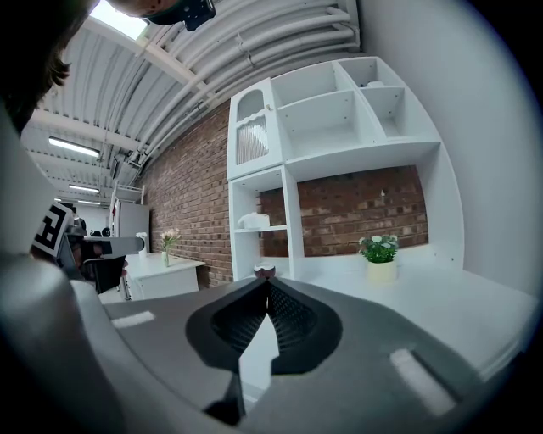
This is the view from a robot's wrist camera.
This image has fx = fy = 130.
dist the spot at x=345, y=158 to the spot at x=176, y=150 (cm): 208.6
camera range to the spot at x=199, y=118 (cm): 136.0
distance from camera to the spot at x=345, y=158 (cm): 45.4
camera-nearest of the spot at x=251, y=170 and the spot at x=176, y=150: spot at x=251, y=170
